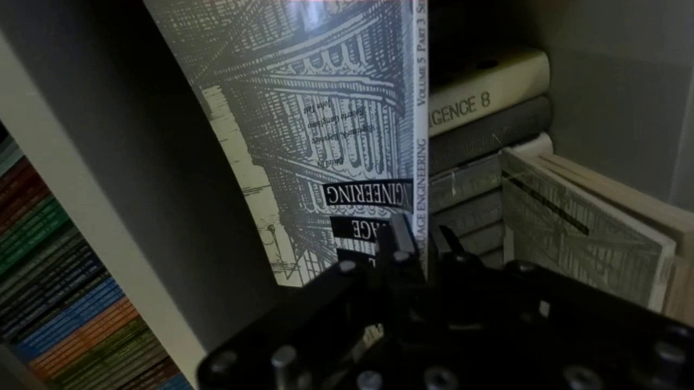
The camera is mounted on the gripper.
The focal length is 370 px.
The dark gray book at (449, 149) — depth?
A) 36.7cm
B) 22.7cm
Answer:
A
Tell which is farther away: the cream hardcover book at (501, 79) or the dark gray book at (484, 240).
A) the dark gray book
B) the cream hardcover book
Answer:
A
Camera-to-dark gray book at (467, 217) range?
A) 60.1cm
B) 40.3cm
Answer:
B
